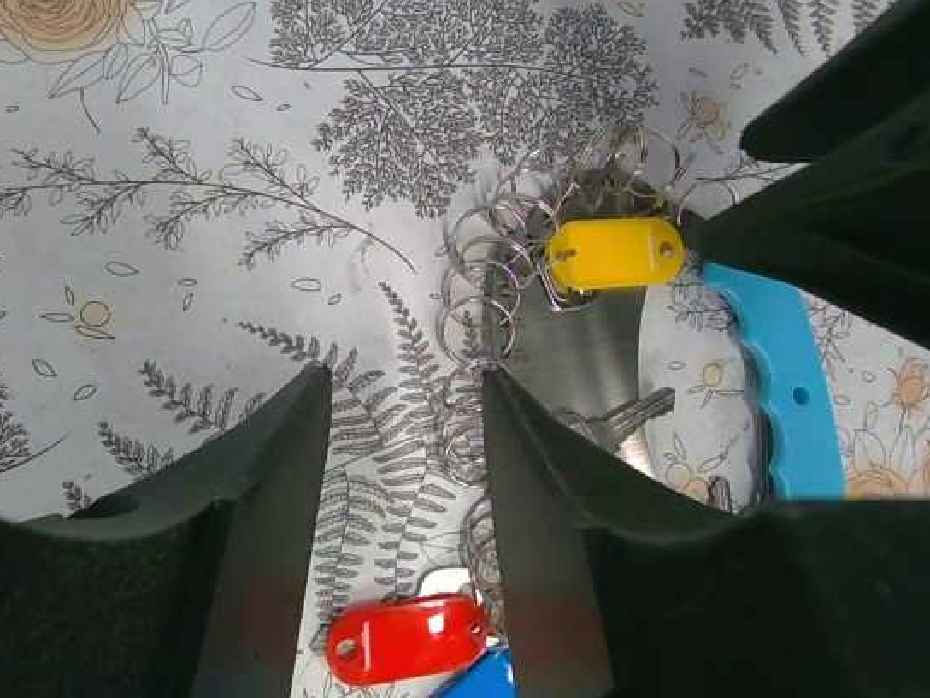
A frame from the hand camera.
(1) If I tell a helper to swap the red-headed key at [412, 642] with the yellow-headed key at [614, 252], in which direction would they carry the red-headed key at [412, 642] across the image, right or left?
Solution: right
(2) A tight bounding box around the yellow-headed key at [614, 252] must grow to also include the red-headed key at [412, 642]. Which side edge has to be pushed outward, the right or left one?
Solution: left
